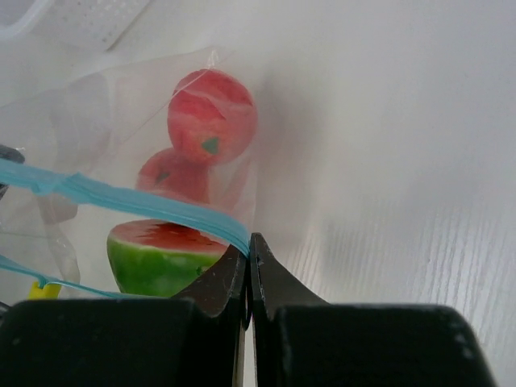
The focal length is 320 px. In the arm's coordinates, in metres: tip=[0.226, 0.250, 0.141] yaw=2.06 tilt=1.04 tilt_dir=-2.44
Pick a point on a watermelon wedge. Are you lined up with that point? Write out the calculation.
Watermelon wedge: pixel (156, 257)
Spot straight below the gripper: (302, 238)
Error right in the image ≈ -0.047 m
Error up in the image ≈ -0.010 m
Image right, in the arm's axes = (cos(yaw), sin(yaw)) = (cos(2.06), sin(2.06)) = (-0.470, 0.883)
Image up, in the arm's axes = (-sin(yaw), cos(yaw)) = (-0.883, -0.470)
Move = error right · image right + error up · image up = -0.047 · (-0.470, 0.883) + (-0.010) · (-0.883, -0.470) = (0.031, -0.037) m
New position = tip + move = (0.226, 0.250) + (0.031, -0.037) = (0.257, 0.213) m
Length of the move = √(0.031² + (-0.037)²) = 0.048 m
Lined up (within 0.02 m)? 0.048 ≥ 0.02, so no
